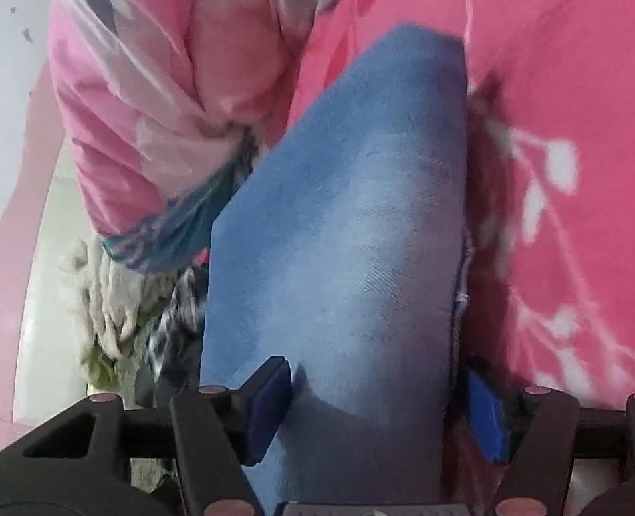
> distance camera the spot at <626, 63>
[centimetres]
about 11.0 centimetres
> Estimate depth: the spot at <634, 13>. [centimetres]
about 10.7 centimetres
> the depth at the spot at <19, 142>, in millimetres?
about 1258 millimetres
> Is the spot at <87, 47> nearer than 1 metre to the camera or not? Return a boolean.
true
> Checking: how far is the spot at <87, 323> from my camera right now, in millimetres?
about 967 millimetres
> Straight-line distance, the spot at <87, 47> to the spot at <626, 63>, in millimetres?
about 446 millimetres
